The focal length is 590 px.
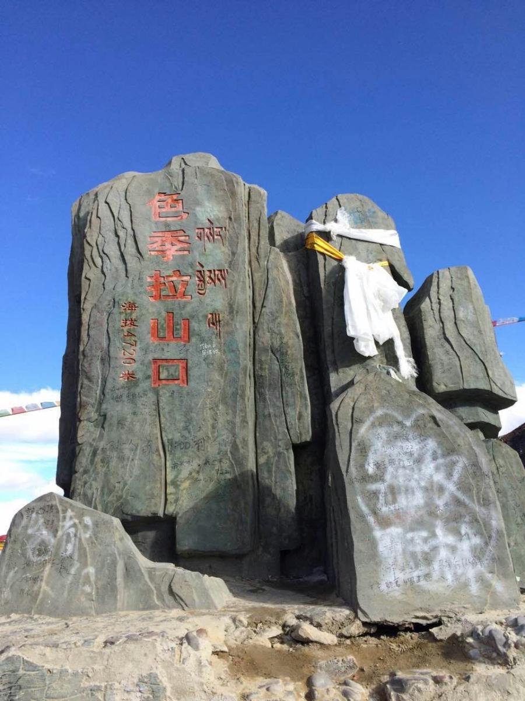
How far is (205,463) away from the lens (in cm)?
520

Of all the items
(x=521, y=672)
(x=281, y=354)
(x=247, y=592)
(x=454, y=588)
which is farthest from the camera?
(x=281, y=354)

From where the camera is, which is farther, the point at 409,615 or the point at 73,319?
the point at 73,319

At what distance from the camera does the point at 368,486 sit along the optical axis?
3.74 m

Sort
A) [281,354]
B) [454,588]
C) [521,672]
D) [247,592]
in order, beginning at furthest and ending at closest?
1. [281,354]
2. [247,592]
3. [454,588]
4. [521,672]

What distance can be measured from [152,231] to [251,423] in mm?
2133

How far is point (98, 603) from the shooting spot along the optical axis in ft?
12.3

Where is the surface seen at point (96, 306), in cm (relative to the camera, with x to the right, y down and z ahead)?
(-158, -41, 566)

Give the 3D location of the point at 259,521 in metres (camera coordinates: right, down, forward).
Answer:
(-0.02, 1.53, 5.34)

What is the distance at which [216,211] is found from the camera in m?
5.94

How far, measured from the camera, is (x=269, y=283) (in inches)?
233

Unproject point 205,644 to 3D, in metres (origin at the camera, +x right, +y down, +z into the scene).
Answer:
(-0.30, 1.55, 3.14)

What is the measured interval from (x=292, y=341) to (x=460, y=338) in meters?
1.64

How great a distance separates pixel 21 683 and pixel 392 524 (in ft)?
7.21

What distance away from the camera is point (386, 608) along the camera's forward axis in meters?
3.48

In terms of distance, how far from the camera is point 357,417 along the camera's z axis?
393cm

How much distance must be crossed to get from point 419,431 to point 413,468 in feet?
0.82

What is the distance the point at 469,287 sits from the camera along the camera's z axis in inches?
238

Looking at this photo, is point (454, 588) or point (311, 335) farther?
point (311, 335)

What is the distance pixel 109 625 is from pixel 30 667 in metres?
0.53

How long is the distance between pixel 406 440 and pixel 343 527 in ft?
2.31

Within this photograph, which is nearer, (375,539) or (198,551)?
(375,539)

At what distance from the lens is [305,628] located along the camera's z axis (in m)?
3.35
